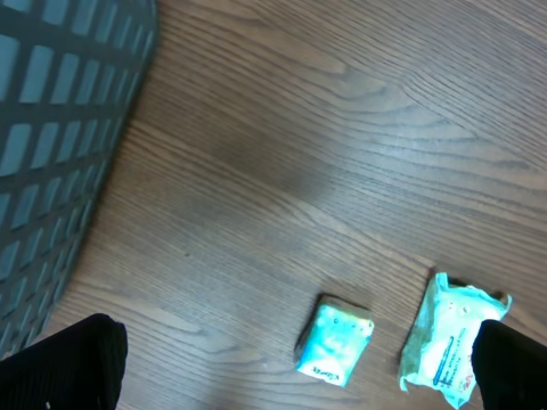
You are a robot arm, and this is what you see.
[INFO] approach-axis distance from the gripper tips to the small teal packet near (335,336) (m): 0.18
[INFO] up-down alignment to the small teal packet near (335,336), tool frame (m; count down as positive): 0.18
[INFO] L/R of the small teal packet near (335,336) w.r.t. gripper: right
